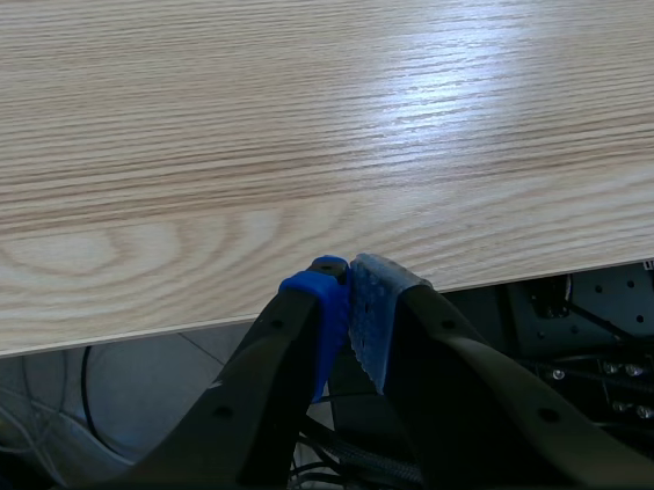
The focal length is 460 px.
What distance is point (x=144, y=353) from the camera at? around 83.8 cm
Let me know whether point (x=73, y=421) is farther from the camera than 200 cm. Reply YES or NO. NO
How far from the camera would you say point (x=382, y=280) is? around 10.6 cm
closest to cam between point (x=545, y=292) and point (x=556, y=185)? point (x=556, y=185)
